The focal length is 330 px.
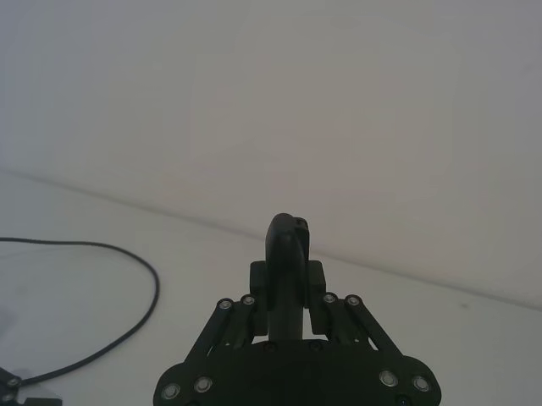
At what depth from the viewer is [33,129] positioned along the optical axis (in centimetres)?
51.2

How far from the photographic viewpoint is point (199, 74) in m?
0.41

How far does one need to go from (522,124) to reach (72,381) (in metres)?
0.50

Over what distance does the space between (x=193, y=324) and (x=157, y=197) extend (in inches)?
9.16

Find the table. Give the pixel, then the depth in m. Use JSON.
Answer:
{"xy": [128, 339], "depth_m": 0.321}

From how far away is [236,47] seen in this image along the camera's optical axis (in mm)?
389

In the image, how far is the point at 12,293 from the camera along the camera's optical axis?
1.145 feet

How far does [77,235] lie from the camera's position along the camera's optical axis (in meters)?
0.44

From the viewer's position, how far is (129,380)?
0.941 ft

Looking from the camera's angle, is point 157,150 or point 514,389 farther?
point 157,150

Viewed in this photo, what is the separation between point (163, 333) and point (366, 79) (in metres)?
0.34

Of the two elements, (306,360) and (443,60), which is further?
(443,60)

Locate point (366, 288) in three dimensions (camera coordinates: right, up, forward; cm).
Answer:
(12.0, -11.0, 42.6)

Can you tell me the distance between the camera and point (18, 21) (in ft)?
1.45

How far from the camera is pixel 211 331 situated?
13.3cm

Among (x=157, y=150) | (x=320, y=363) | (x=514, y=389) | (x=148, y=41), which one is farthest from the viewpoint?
(x=157, y=150)

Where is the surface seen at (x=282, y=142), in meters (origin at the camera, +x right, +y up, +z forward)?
(0.013, 0.078, 0.428)

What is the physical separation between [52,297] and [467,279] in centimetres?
50.2
